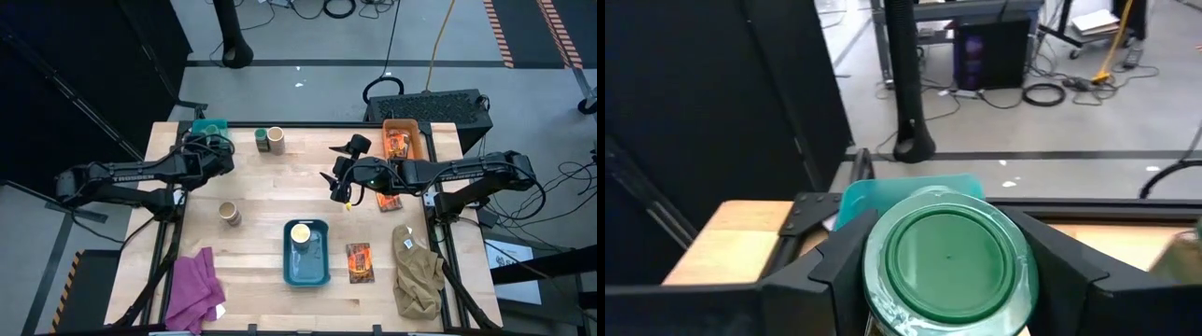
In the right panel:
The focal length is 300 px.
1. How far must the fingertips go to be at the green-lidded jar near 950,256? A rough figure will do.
The green-lidded jar near 950,256 is 3 cm away.
